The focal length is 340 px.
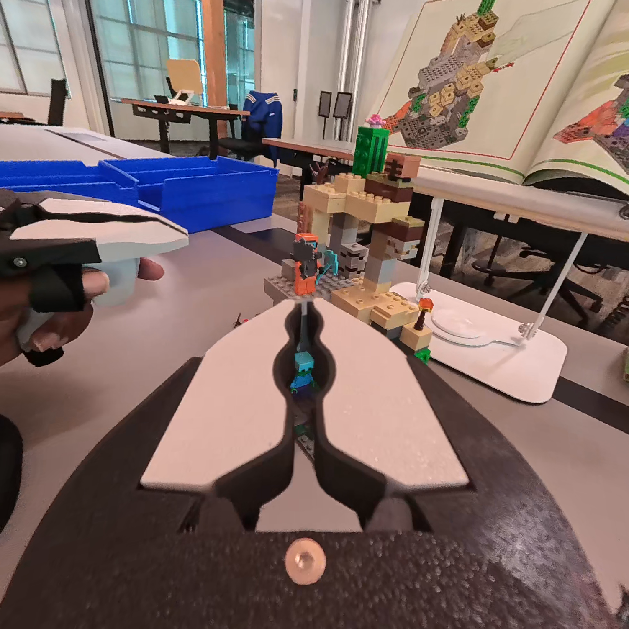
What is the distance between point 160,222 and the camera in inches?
8.78

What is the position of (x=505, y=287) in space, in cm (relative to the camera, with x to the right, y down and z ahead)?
(132.7, -18.5, 239.2)

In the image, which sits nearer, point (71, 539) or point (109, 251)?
point (71, 539)

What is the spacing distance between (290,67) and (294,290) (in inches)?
230.77

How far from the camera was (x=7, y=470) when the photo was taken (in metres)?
0.20

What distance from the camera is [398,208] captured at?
9.44 inches

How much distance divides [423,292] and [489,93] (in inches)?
8.95

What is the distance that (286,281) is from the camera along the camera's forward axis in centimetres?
27.3

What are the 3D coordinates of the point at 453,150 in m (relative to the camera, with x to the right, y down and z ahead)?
(0.138, -0.163, 0.346)

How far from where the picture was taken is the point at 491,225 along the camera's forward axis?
5.300 feet

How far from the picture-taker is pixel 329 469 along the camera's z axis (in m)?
0.07

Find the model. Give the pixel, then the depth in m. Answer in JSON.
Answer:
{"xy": [355, 206], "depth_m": 0.244}

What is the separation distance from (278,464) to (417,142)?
391 mm

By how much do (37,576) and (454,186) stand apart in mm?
383

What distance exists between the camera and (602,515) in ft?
0.75

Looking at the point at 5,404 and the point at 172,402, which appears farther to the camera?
the point at 5,404

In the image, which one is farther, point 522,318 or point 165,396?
point 522,318

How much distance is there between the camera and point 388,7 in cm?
434.7
